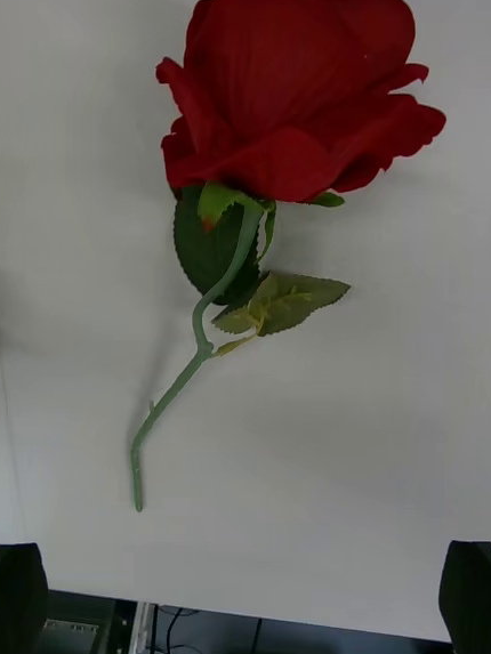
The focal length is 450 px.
| distance camera to pixel (134, 521) | 32 centimeters |
| pixel (185, 264) z distance from camera | 20 centimeters |
| nearer to lens (pixel (354, 396) / pixel (30, 167)) | pixel (30, 167) |
| Euclidean distance pixel (354, 396) to pixel (235, 426) | 7 centimeters |
| pixel (21, 126) depth estimate | 18 centimeters |
